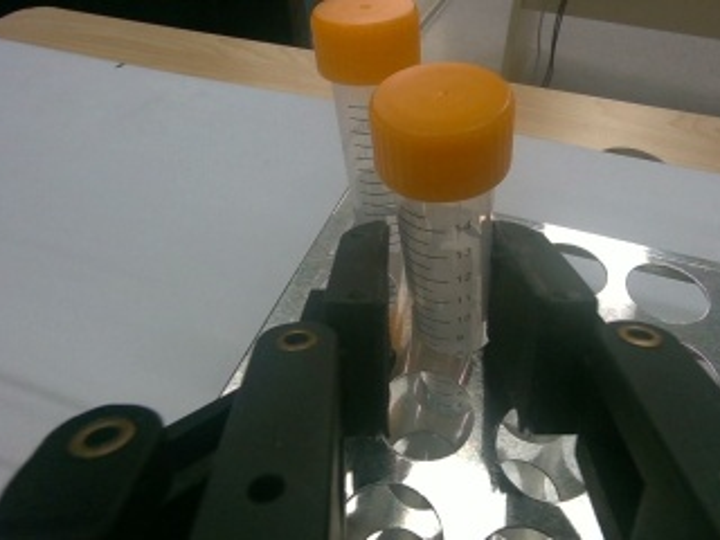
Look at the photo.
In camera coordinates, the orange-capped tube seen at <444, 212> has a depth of 7 cm.
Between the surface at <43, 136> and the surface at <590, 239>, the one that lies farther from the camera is the surface at <43, 136>.
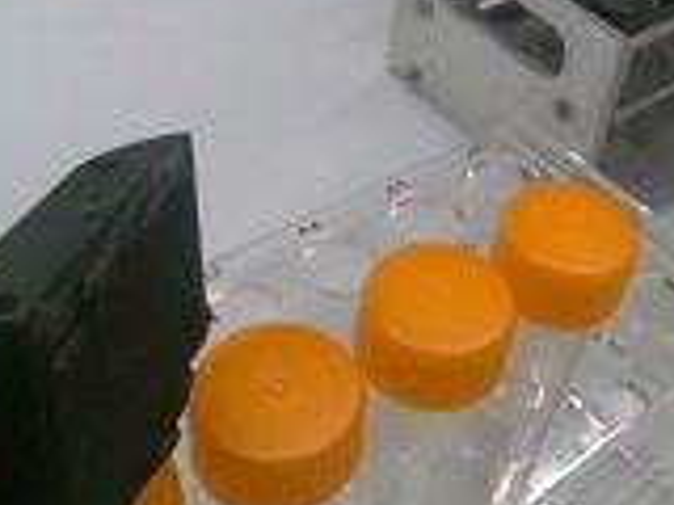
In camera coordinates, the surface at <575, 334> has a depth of 13 cm.
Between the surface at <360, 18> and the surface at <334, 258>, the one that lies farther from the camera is the surface at <360, 18>.
